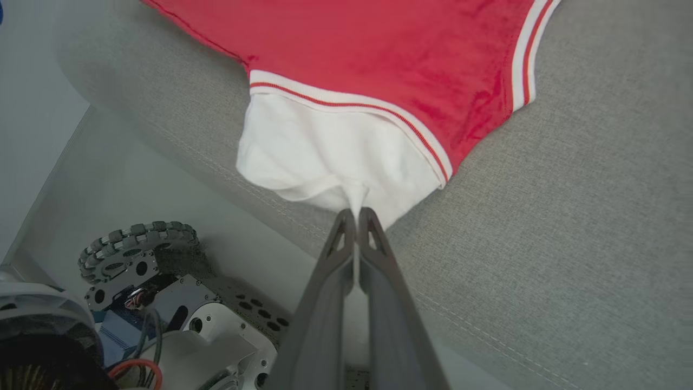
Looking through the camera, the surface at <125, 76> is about 11.4 in away.
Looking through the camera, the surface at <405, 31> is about 7.5 in away.
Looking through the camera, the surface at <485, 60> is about 7.1 in away.
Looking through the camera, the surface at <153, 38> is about 10.9 in away.
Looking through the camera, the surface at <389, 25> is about 7.6 in away.
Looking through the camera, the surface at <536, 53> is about 7.3 in away.
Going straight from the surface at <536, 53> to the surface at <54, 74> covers 22.7 in.
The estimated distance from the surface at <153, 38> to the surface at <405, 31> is 10.6 in.
